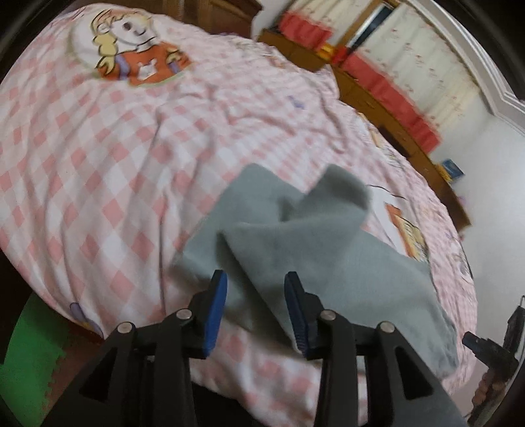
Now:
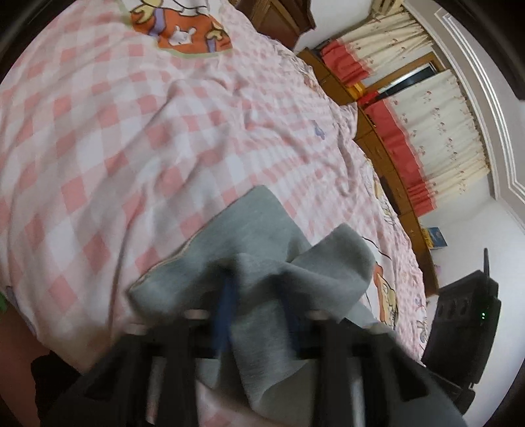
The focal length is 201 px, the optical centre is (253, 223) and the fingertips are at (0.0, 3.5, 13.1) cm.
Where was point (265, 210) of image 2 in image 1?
[260, 180]
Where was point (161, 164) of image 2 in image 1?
[171, 172]
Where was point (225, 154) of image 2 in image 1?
[216, 150]
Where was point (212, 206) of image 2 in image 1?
[218, 187]
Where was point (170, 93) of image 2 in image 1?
[157, 119]
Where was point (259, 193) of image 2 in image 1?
[251, 169]
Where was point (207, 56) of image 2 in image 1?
[175, 78]
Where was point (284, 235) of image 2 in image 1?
[281, 194]
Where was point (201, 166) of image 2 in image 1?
[200, 164]
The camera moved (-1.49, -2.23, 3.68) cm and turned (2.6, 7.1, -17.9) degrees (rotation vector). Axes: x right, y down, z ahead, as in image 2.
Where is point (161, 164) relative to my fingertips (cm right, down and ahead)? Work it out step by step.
In image 1: (171, 172)
Lens distortion: too large to triangulate
Depth by eye ≈ 11.5 cm
Right of the camera ≈ -5.9 cm
Down from the camera ≈ -3.8 cm
Offset = (right, down, depth) - fingertips = (-5.9, -3.8, 11.5) - (0.0, 3.5, 13.1) = (-5.9, -7.3, -1.6) cm
Between the fingers? no
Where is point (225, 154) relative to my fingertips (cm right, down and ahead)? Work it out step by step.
In image 1: (216, 150)
Lens distortion: small
With the camera's turn undone = (216, 150) rotated by (-2.6, -7.1, 17.9) degrees = (214, 147)
Shift in x = 214 - 225 = -11 px
Pixels from centre = 214 - 253 = -39 px
Depth = (focal length * move right - pixels from centre * move ahead) / shift = (201 * (-1.49) - (-39) * 3.68) / (-11) = (-299.49 - (-143.52)) / (-11) = -155.97 / (-11) = 14.2 cm
Right of the camera ≈ -2.1 cm
Down from the camera ≈ -5.1 cm
Offset = (right, down, depth) - fingertips = (-2.1, -5.1, 14.2) - (0.0, 3.5, 13.1) = (-2.1, -8.6, 1.1) cm
Between the fingers? no
